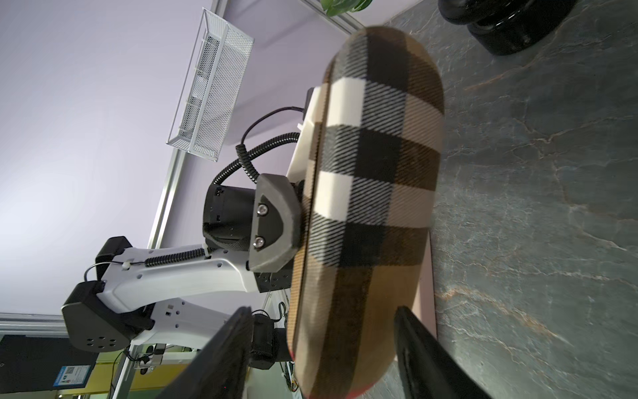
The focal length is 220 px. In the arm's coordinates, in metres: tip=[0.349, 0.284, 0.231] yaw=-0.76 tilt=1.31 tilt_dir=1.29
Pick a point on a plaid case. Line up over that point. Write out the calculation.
Plaid case: at (375, 151)
Where the gripper would land: (548, 336)
Error right in the picture ≈ 0.053 m (measured parallel to the ground, though from here the point appears left of the landing spot)
Error up in the picture ≈ 0.045 m
Picture right, in the arm's axes = (cos(yaw), sin(yaw)) = (cos(-0.76), sin(-0.76)) = (0.725, -0.689)
Picture up, in the arm's axes = (-sin(yaw), cos(yaw)) = (0.689, 0.725)
Move = error right * picture right + error up * picture up = 0.053 * (0.725, -0.689) + 0.045 * (0.689, 0.725) = (0.069, -0.004) m
Goal = tip + move = (0.349, 0.284) + (0.069, -0.004) = (0.418, 0.280) m
Length of the move = sqrt(0.069^2 + (-0.004)^2) = 0.069 m
Lined up before moving (within 0.02 m)? 0.069 >= 0.02, so no
